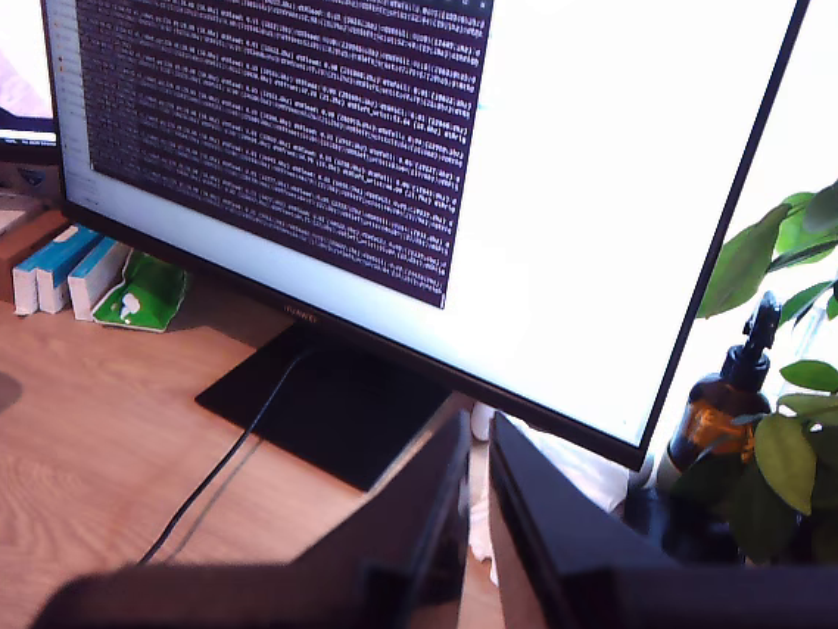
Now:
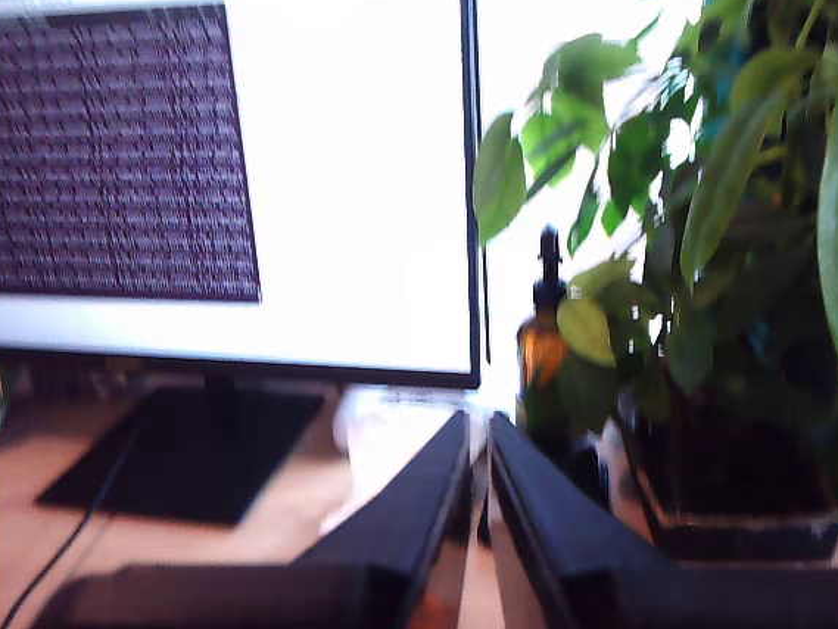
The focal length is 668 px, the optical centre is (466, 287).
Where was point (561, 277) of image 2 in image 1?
[767, 355]
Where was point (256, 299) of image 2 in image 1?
[439, 304]
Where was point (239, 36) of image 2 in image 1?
[497, 39]
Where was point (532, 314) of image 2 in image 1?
[715, 376]
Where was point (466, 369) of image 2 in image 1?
[634, 442]
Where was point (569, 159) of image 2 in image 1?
[824, 250]
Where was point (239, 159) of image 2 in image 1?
[460, 165]
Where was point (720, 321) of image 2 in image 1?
out of view
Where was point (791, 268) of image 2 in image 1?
out of view
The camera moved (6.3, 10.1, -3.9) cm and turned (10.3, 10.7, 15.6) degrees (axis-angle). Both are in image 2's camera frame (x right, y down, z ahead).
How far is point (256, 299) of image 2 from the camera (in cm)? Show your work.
Same point in image 1: (439, 304)
Lens distortion: small
With the camera's turn undone = (439, 304) rotated by (-10.3, -10.7, -15.6) degrees = (334, 451)
Shift in y = 451 − 299 = 152 px
Pixels from centre = 451 − 287 = 164 px
Depth = (focal length × move down − pixels from centre × move ahead) / shift = (668 × 10.1 − 164 × (-3.9)) / 152 = (6746.8 − (-639.6)) / 152 = 7386.4 / 152 = 48.6 cm
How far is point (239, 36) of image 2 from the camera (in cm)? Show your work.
Same point in image 1: (497, 39)
Lens distortion: small
With the camera's turn undone = (497, 39) rotated by (-10.3, -10.7, -15.6) degrees = (324, 182)
Shift in y = 182 − 36 = 146 px
Pixels from centre = 182 − 287 = -105 px
Depth = (focal length × move down − pixels from centre × move ahead) / shift = (668 × 10.1 − (-105) × (-3.9)) / 146 = (6746.8 − 409.5) / 146 = 6337.3 / 146 = 43.4 cm
